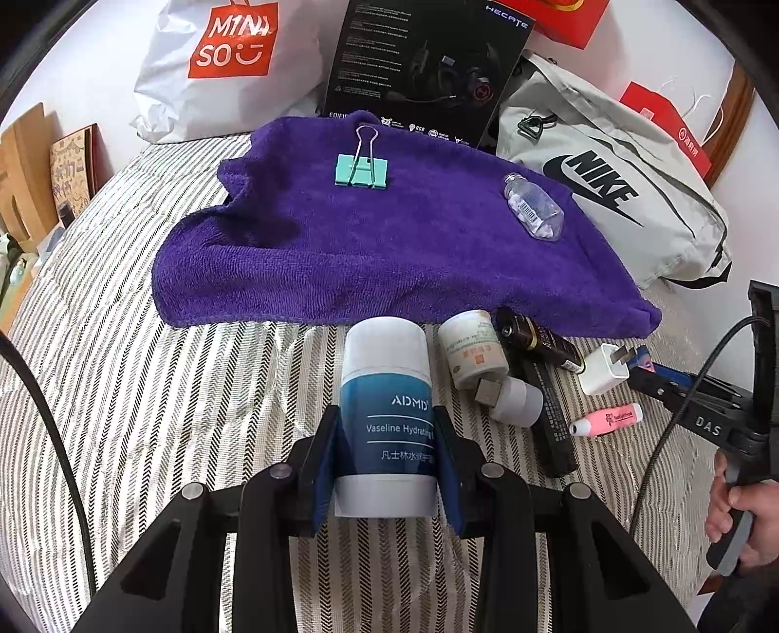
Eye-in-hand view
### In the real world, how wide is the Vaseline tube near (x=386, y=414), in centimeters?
3.2 cm.

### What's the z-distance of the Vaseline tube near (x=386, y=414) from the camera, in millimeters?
92 mm.

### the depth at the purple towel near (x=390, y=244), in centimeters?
18.9 cm.

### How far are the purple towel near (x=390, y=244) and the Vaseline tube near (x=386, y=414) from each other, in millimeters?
130 mm.

